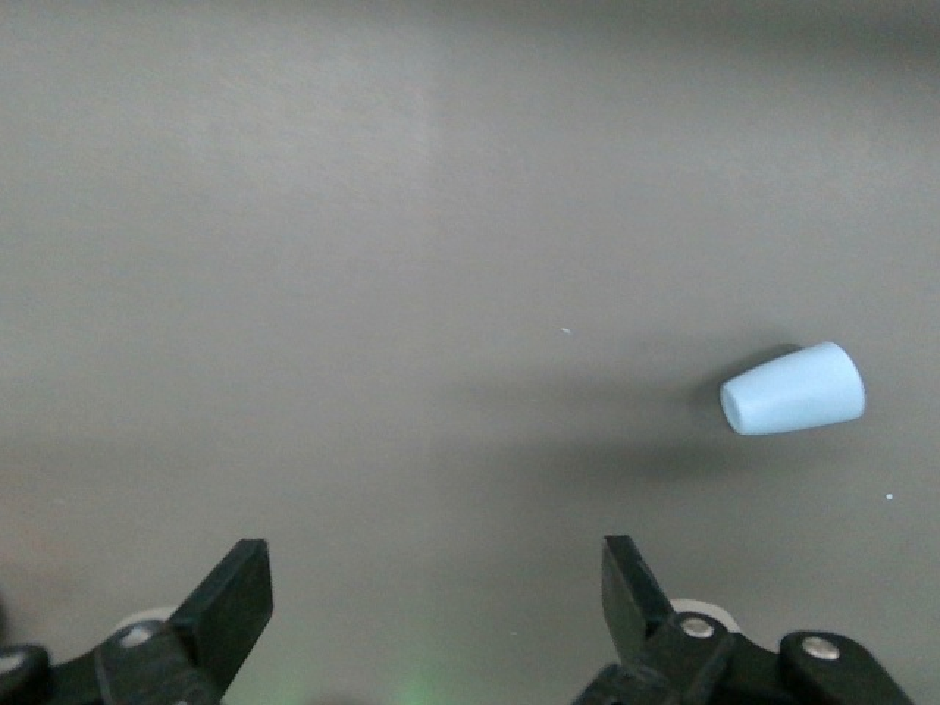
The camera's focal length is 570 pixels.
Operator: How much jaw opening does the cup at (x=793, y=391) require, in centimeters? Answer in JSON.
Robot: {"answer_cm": 7.1}
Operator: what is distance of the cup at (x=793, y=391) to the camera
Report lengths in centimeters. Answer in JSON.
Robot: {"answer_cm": 51.8}
